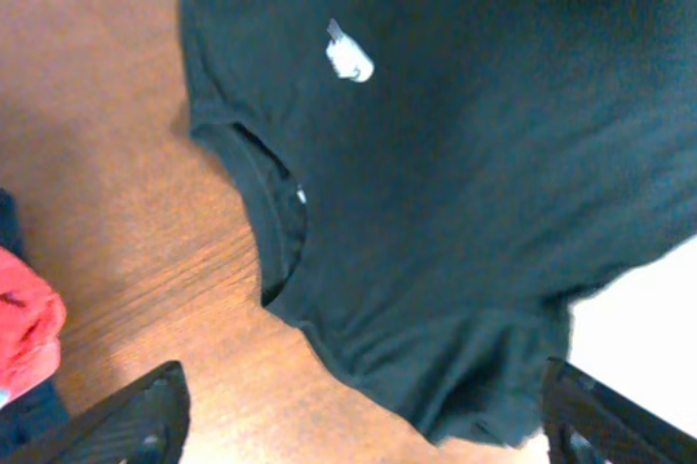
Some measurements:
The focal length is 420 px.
Input: What lateral offset do the fingertips have to make up to be aligned with the black cloth located at (551, 136) in mm?
Output: Right by 152 mm.
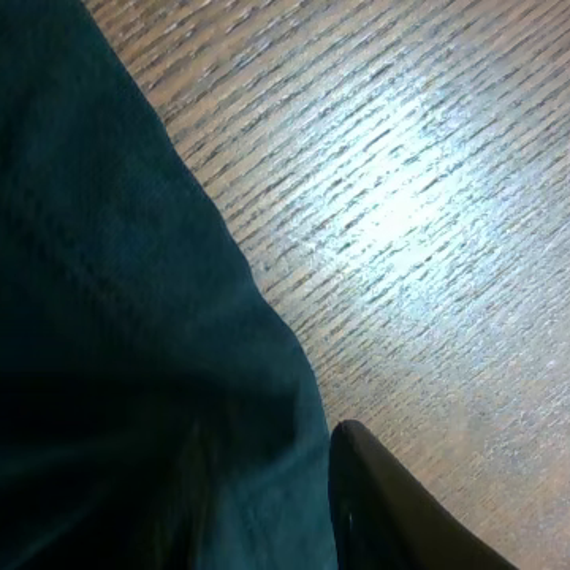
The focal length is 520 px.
Input: What lateral offset do the fingertips have to make up to be aligned with the dark fabric located at (40, 398) in mm?
Output: Left by 35 mm.
